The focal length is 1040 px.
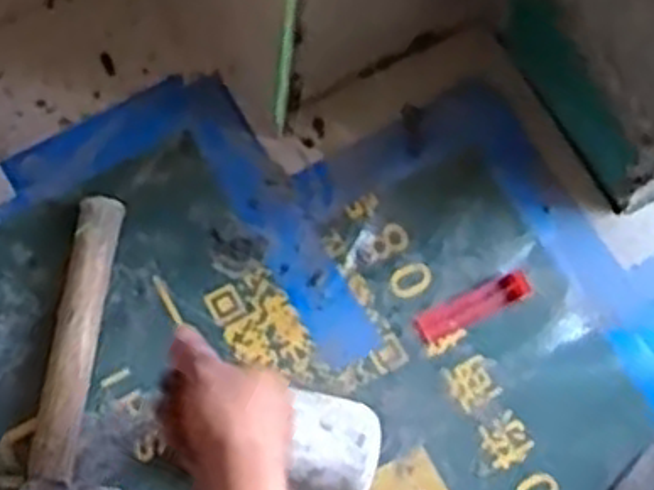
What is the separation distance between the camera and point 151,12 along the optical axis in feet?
2.74

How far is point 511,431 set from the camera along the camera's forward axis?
77.2cm

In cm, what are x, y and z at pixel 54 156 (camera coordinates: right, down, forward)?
(-21.2, -6.9, 79.4)

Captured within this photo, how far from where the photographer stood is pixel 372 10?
74.1 centimetres

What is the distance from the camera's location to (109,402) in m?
0.75

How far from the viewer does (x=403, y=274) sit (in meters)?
0.79

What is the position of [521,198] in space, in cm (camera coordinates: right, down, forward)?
(15.0, -3.7, 82.5)

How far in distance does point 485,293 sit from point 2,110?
0.40 meters

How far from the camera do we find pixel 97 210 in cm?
75.8

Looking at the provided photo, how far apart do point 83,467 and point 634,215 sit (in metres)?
0.46

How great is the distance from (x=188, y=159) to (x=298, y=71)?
114 mm

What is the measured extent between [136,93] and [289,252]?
0.18 metres

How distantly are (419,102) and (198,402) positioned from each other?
0.35 metres

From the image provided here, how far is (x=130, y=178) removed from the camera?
805 mm

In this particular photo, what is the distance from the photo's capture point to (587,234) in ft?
2.69

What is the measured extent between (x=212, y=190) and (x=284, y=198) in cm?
5.7

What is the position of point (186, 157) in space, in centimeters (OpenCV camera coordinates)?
(-11.1, -6.8, 80.8)

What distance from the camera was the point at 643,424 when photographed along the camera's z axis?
0.79m
